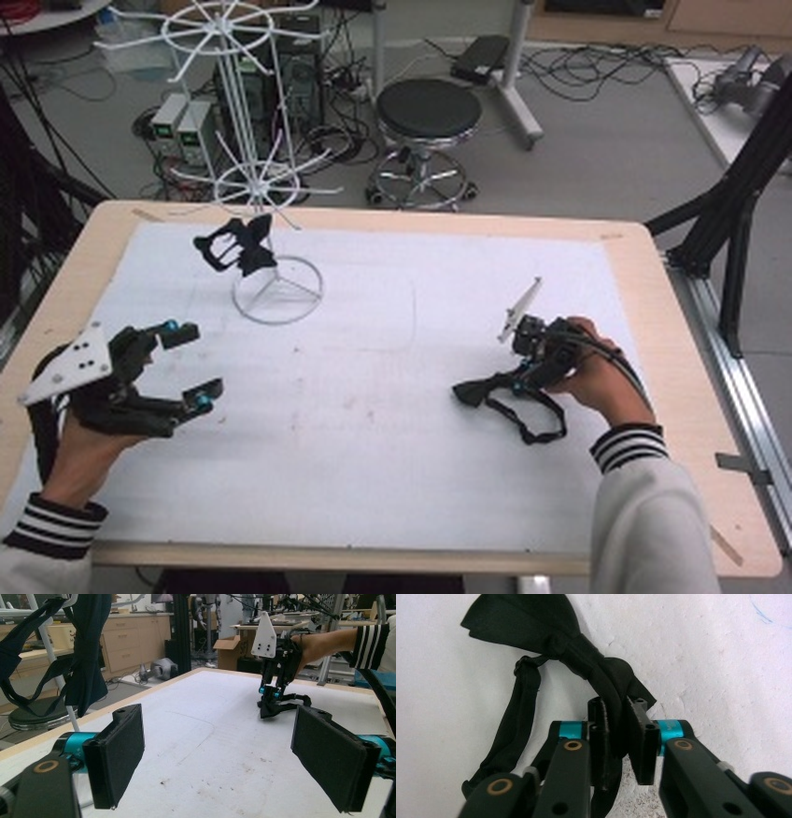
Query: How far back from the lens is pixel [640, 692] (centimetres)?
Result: 9.4
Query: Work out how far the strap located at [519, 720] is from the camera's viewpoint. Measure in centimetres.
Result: 10.2
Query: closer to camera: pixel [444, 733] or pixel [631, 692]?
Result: pixel [631, 692]
